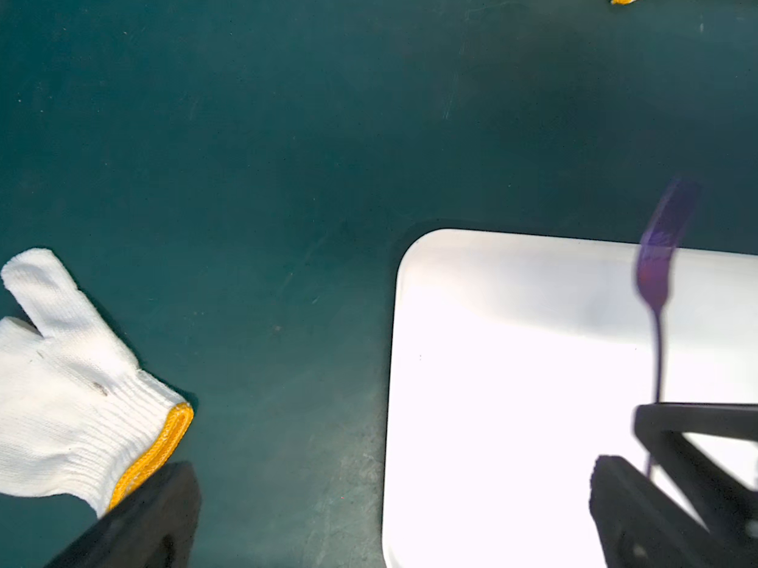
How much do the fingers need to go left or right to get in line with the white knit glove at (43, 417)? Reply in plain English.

Relative to the jaws, the side-to-side position of the white knit glove at (43, 417) is 21.2 centimetres to the left.

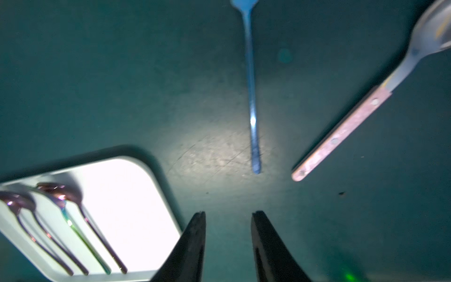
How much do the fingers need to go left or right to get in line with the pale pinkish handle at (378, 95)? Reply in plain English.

Relative to the jaws, the side-to-side position of the pale pinkish handle at (378, 95) is 13.3 centimetres to the right.

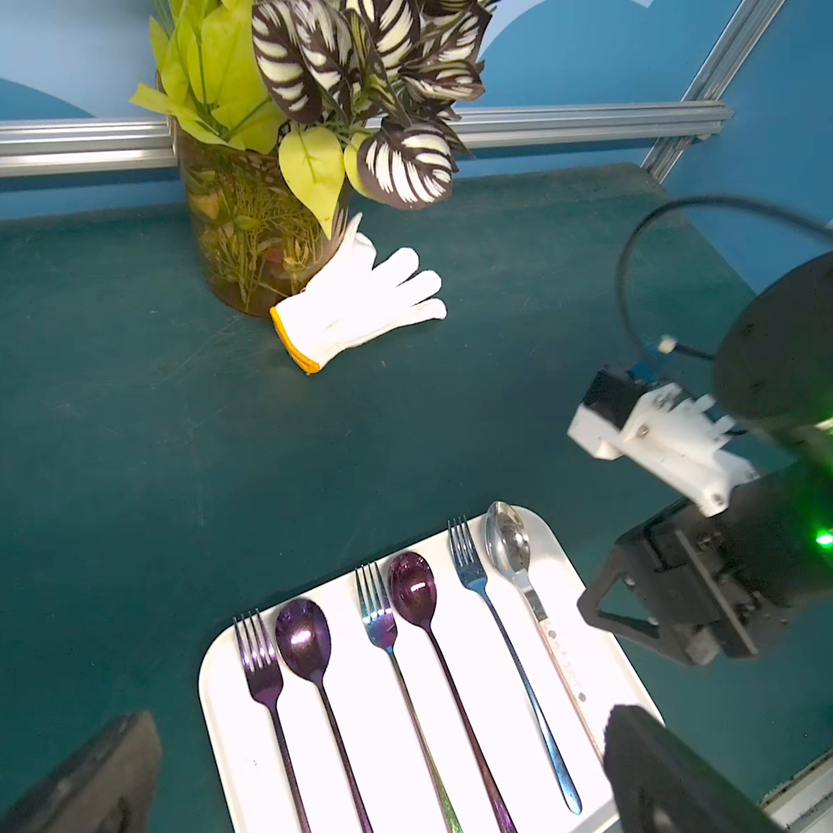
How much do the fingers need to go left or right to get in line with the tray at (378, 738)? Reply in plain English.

Relative to the jaws, the side-to-side position of the tray at (378, 738) is 0.2 centimetres to the left.

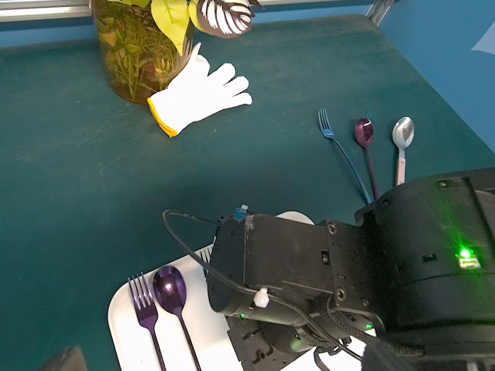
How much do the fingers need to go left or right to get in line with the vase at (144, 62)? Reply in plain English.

Relative to the jaws, the side-to-side position of the vase at (144, 62) is 11.7 centimetres to the left.

